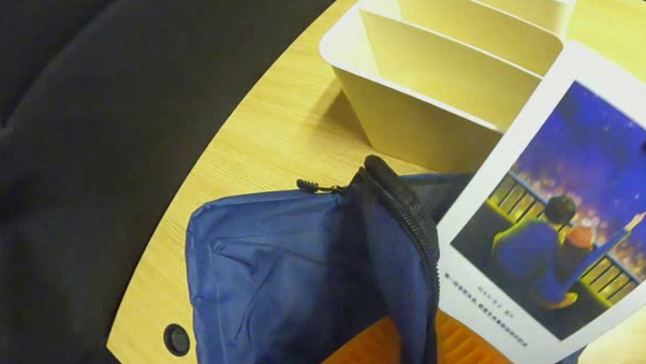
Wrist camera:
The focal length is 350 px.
For the log: distance between the point at <291, 66> and the point at <643, 5>, in centimetres?
79.2 cm
depth of the point at <127, 98>
Give it in centimetres.
38.5 cm
So how far away from us is the point at <643, 5> in this picture, in centimetres?
40.9 cm
Which is further into the scene, the point at <291, 66> or the point at <272, 324>?
the point at <291, 66>
